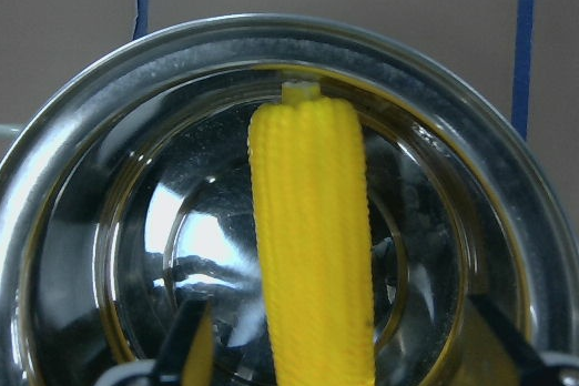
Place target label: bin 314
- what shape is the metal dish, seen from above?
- The metal dish is round.
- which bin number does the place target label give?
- bin 314
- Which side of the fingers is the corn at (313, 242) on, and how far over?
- Left by 0.5cm
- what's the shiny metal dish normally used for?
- holding or serving food
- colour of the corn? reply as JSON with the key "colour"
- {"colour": "yellow"}
